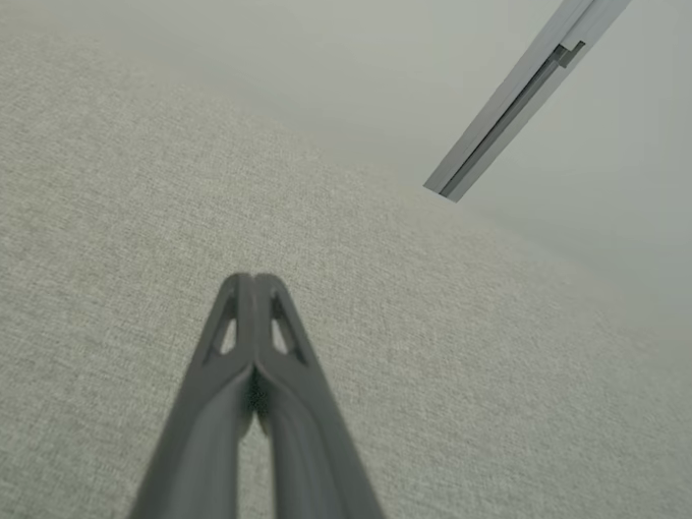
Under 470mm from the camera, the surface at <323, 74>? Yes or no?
No
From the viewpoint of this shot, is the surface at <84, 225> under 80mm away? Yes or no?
No
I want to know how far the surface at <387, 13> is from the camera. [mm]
636mm
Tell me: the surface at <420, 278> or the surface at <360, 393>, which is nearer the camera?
The surface at <360, 393>
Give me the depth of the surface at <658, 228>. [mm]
819mm
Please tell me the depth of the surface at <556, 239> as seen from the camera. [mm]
839mm
